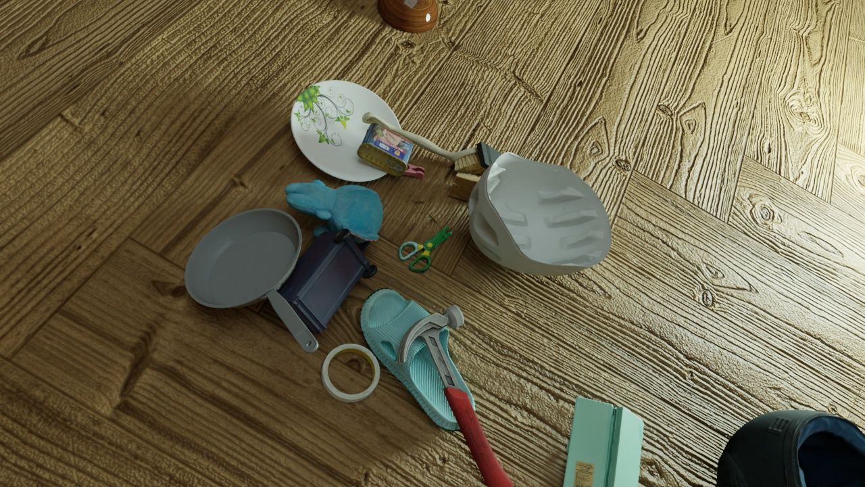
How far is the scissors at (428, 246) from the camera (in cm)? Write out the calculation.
Edge pixels: (397, 254), (453, 233)
Actual size parallel to the image plane: about 11.2 cm
Size in pixels = sqrt((453 - 397)^2 + (254 - 233)^2) = 60 px
Focal length: about 620 px
Depth = focal length * actual size / size in pixels = 620 * 11.2 / 60 = 115.7 cm
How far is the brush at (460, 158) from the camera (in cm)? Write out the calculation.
Edge pixels: (362, 121), (480, 159)
Actual size parallel to the image plane: about 24.9 cm
Size in pixels = sqrt((480 - 362)^2 + (159 - 121)^2) = 124 px
Depth = focal length * actual size / size in pixels = 620 * 24.9 / 124 = 124.5 cm
